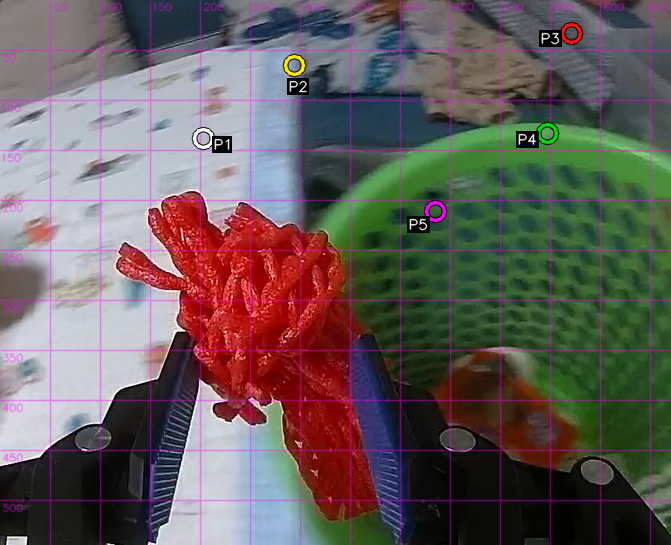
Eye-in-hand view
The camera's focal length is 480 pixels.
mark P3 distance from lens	77.8 cm.
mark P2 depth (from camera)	45.3 cm.
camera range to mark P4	26.3 cm.
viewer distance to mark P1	37.7 cm.
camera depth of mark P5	28.9 cm.
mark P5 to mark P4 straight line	8.5 cm.
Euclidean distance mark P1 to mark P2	14.3 cm.
